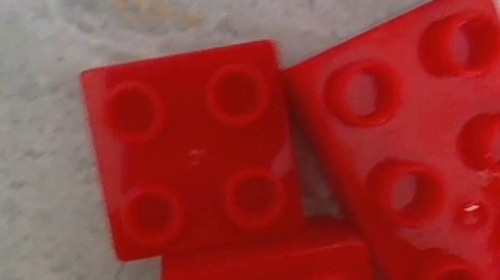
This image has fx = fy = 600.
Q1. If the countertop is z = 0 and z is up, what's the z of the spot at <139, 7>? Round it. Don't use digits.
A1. zero centimetres

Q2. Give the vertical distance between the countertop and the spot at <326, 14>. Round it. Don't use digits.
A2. zero centimetres

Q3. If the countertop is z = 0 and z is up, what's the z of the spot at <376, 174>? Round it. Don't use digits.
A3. two centimetres

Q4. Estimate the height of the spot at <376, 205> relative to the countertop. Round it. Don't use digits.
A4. two centimetres

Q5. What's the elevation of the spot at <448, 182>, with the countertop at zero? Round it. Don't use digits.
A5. two centimetres

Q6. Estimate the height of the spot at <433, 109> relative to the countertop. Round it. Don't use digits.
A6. two centimetres

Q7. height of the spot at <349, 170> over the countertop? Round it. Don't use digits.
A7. two centimetres

